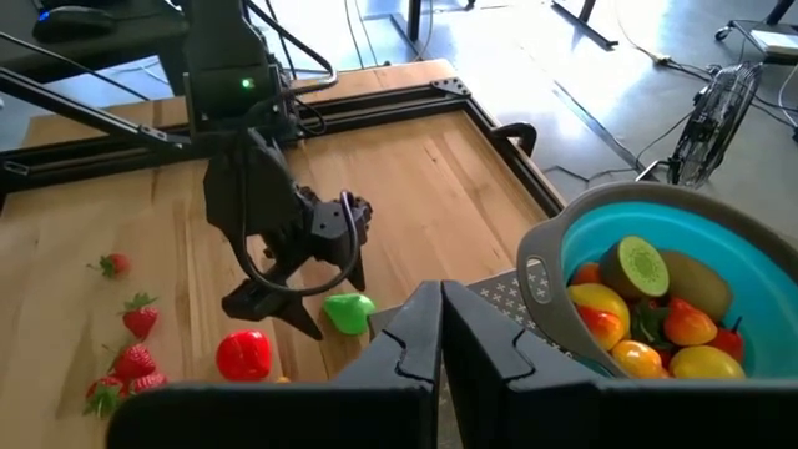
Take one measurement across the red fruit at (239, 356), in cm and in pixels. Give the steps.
True size ≈ 5.4 cm
Edge pixels: (216, 356), (271, 356)
Apparent size = 271 - 216 = 55 px
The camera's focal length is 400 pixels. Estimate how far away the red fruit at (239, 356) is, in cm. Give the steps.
Depth = focal length * true size / apparent size = 400 * 5.4 / 55 = 39.3 cm
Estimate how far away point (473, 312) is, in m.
0.083
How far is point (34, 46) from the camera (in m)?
0.658
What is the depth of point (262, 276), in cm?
34.5
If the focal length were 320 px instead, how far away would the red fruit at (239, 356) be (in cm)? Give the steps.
Depth = focal length * true size / apparent size = 320 * 5.4 / 55 = 31.4 cm
